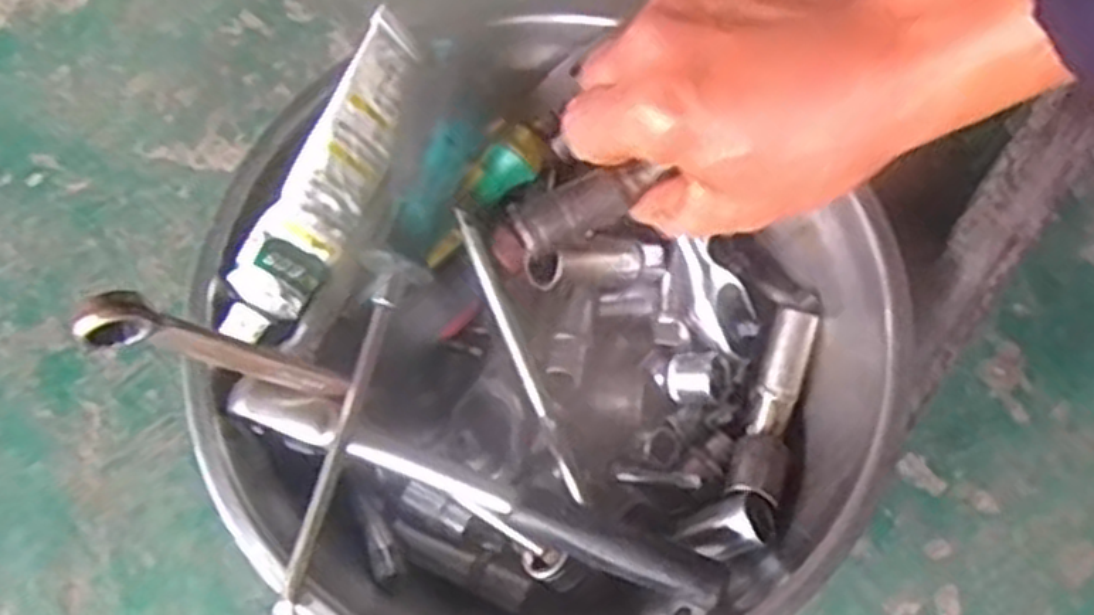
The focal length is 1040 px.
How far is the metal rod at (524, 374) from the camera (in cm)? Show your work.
Opposite edges: (460, 210), (584, 504)
Actual span ~ 12.9 cm
Span in the image = sqrt((584 - 460)**2 + (504 - 210)**2) = 319 px
Depth = focal length * actual span / span in the image = 1040 * 12.9 / 319 = 42.1 cm
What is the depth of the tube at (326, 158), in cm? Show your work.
Opposite edges: (413, 37), (239, 340)
Actual span ~ 13.7 cm
Span in the image = sqrt((413 - 239)**2 + (340 - 37)**2) = 349 px
Depth = focal length * actual span / span in the image = 1040 * 13.7 / 349 = 40.8 cm
